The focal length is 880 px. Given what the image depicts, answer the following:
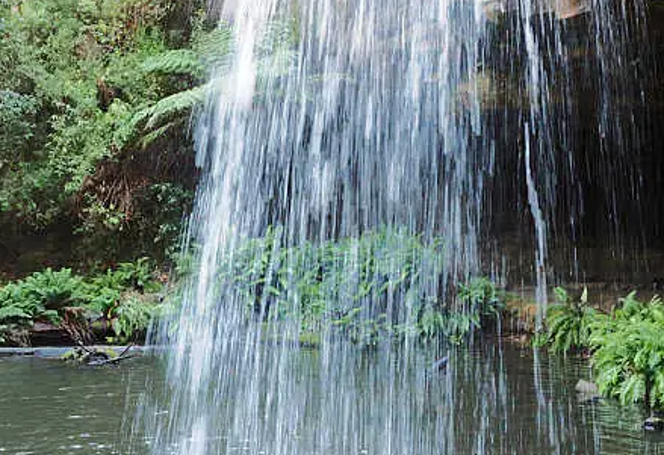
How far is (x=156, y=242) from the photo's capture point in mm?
17699

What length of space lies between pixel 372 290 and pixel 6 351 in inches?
219

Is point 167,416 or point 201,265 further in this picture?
point 201,265

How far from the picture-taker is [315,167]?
17698 millimetres

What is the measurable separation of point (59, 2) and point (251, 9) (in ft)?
15.2

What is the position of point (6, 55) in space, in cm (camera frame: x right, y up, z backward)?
(-653, 348, -1784)

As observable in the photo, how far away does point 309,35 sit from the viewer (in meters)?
15.1

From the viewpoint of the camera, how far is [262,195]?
59.0ft

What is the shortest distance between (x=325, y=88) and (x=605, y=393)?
7576 millimetres

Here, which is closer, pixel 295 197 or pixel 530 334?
pixel 530 334

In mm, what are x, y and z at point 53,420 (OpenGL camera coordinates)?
(-2666, -1851, -8700)

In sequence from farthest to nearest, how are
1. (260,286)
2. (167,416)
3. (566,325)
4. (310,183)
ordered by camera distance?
(310,183) → (260,286) → (566,325) → (167,416)

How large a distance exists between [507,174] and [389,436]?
31.4 ft

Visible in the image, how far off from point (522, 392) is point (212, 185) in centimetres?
1030

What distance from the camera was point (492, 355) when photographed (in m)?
12.1

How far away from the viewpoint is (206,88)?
16103 mm

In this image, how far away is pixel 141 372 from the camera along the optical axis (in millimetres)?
11389

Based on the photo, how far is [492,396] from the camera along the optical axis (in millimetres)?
9507

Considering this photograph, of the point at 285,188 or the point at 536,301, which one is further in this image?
the point at 285,188

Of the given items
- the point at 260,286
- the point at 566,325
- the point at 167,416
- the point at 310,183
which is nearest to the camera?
the point at 167,416

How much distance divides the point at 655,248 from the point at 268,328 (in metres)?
6.98

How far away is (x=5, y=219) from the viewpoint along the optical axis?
58.8ft

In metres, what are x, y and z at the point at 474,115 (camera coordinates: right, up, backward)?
(2.25, 1.77, -13.73)
